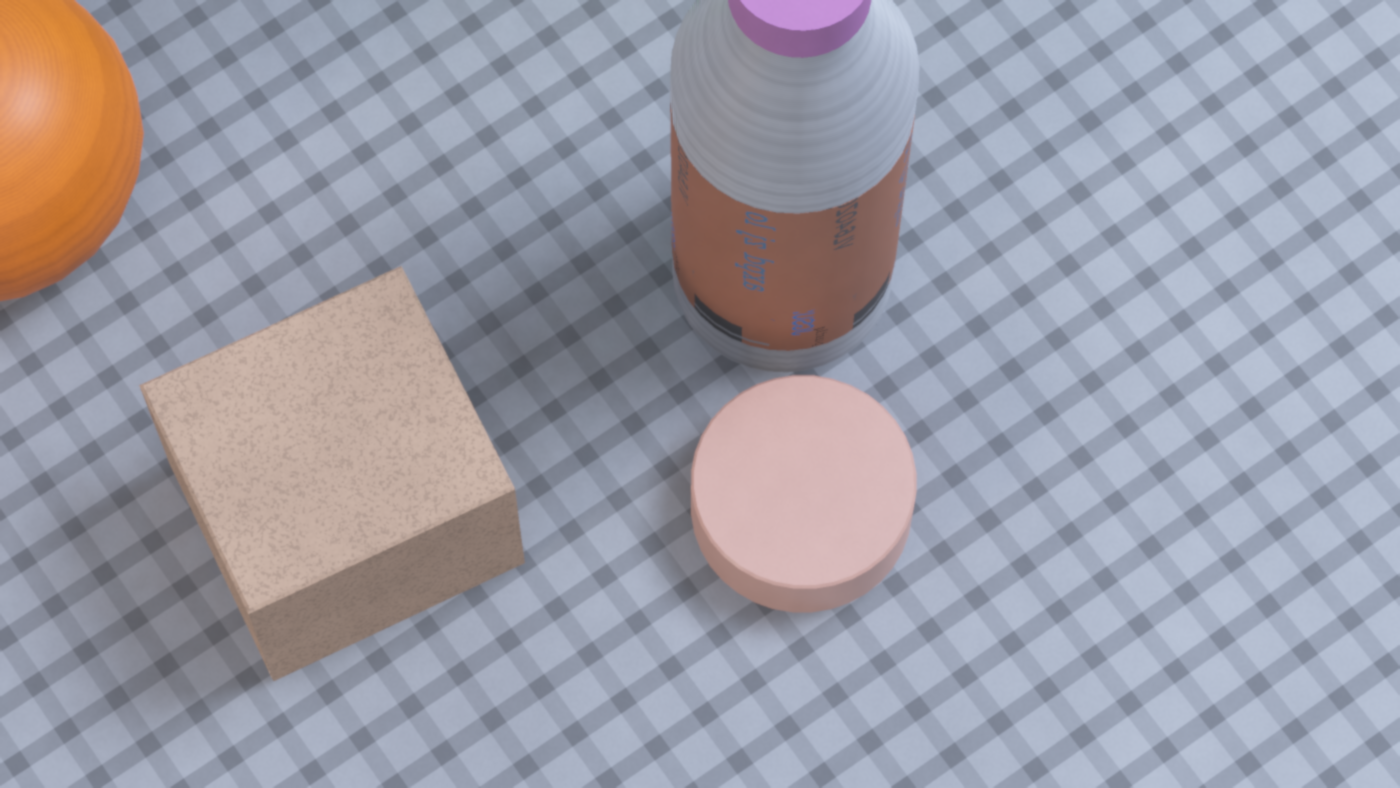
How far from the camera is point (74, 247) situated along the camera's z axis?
2.938ft

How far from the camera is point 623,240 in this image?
3.080 feet

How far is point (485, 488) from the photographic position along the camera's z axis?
2.813ft

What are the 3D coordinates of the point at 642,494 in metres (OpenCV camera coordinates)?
(-0.014, 0.024, 0.916)

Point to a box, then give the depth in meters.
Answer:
[337, 472], 0.858 meters

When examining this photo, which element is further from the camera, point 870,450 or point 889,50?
point 870,450

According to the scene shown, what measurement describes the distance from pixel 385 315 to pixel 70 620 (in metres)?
0.110

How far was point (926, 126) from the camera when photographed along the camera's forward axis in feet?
3.115

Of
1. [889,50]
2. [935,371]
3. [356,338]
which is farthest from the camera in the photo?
[935,371]

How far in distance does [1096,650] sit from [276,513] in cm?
19.7

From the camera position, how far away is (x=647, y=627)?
0.905 metres

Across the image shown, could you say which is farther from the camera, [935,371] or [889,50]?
[935,371]

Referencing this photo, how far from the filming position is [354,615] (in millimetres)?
884

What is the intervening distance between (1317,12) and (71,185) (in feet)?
1.026

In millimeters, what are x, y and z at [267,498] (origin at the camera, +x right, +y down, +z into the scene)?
(-97, 23, 856)

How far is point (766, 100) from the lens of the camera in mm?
802

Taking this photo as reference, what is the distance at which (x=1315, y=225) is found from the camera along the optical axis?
94.1 centimetres

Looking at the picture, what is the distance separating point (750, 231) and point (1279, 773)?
18.1 cm
